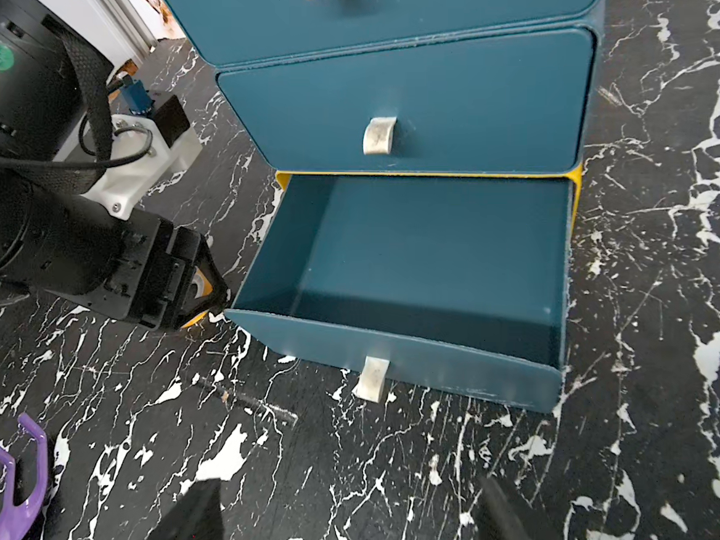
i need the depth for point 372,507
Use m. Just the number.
0.232
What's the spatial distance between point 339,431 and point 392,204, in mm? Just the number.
163
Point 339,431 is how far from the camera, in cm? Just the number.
26.0
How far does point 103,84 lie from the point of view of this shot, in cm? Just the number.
20.0
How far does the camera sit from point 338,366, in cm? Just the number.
27.9
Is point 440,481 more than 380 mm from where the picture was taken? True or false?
False
